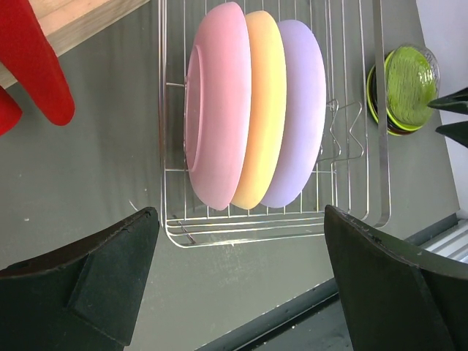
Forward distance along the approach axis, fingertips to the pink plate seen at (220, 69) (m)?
0.111
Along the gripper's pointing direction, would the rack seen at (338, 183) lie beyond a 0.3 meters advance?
no
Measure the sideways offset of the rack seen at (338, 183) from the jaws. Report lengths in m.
right: 0.175
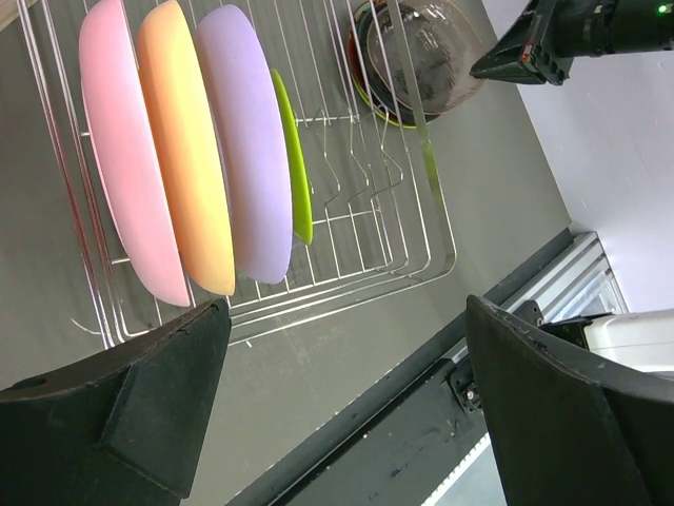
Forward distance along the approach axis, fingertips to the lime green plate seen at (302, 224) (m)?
0.148
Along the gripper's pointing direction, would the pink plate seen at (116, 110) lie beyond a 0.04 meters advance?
yes
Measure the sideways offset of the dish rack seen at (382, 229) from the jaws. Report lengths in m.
right: 0.045
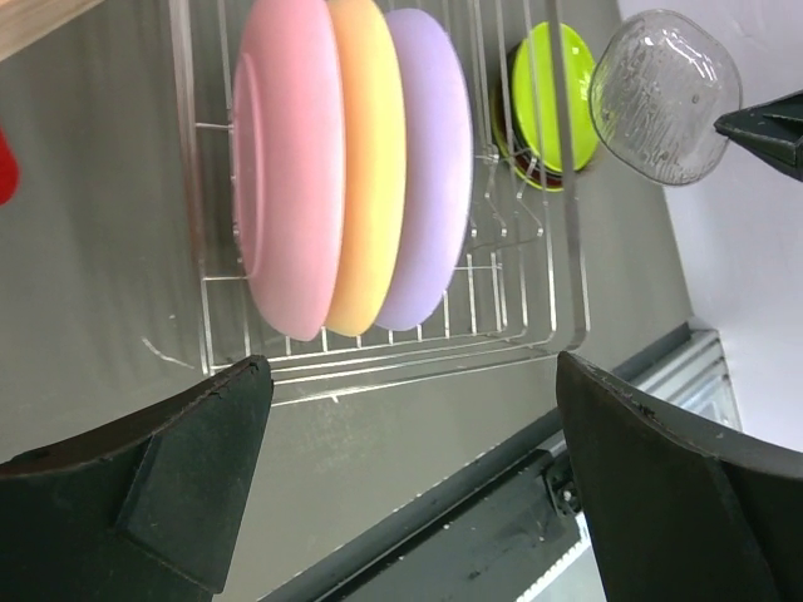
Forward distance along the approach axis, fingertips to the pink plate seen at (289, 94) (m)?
0.115
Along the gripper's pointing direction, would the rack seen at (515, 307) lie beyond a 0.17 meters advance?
yes
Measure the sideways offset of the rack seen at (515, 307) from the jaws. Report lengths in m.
right: 0.112
